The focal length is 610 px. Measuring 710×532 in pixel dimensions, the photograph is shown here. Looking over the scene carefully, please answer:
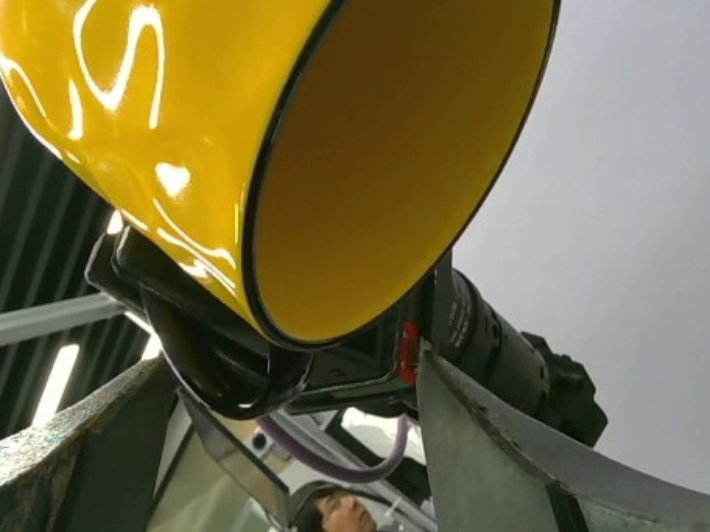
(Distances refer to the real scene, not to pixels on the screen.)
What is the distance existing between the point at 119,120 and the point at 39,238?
2558mm

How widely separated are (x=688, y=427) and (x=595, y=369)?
4.76 inches

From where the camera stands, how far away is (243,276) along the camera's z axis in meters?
0.093

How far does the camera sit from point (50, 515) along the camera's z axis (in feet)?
0.241

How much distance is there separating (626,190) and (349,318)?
27.49 inches

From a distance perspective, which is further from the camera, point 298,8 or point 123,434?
point 123,434

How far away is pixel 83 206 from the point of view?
2.495 m

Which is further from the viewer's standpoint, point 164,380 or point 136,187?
point 164,380

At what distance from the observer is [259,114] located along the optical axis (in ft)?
0.262

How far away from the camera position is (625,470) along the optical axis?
3.36 inches

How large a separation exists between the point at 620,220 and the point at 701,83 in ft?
0.553

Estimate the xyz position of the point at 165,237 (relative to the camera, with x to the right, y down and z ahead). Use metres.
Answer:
(-0.033, -0.005, 0.104)

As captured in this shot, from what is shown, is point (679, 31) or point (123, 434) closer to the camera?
point (123, 434)

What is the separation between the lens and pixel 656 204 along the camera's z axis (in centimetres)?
73.4

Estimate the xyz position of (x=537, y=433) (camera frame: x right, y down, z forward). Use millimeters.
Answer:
(29, 27, 99)

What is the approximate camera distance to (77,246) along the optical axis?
2.610 m

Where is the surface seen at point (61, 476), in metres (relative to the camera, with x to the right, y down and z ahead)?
(-0.039, 0.028, 0.078)

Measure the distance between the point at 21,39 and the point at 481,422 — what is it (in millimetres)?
102

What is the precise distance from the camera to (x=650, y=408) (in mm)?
763

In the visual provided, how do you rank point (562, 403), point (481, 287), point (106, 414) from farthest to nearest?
point (481, 287)
point (562, 403)
point (106, 414)

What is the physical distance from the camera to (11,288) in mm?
2316

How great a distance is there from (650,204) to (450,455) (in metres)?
0.709

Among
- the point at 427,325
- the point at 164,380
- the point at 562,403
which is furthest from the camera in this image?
the point at 562,403
